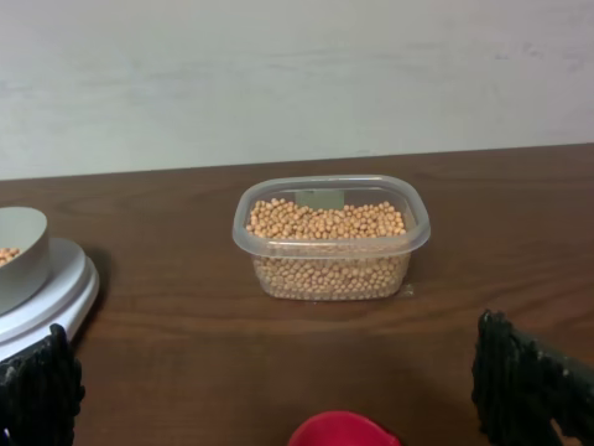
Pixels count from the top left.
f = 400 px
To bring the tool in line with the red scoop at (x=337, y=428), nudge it right.
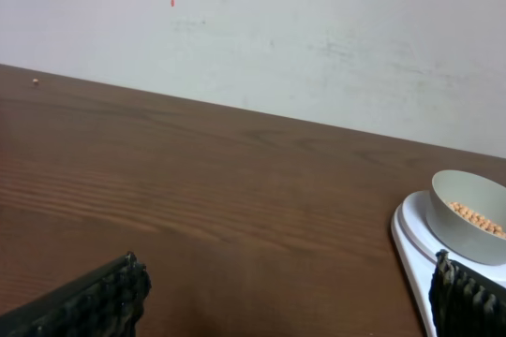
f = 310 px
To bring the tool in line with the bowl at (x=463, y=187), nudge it right.
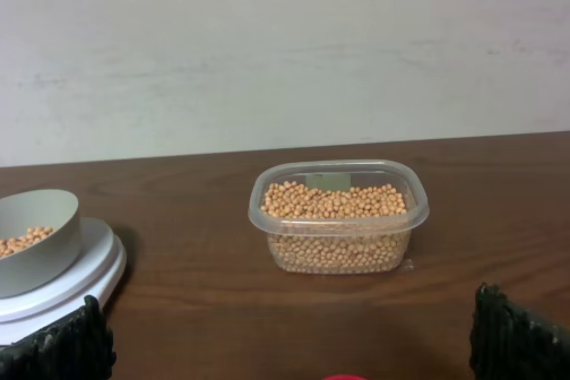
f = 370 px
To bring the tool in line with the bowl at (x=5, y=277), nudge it left.
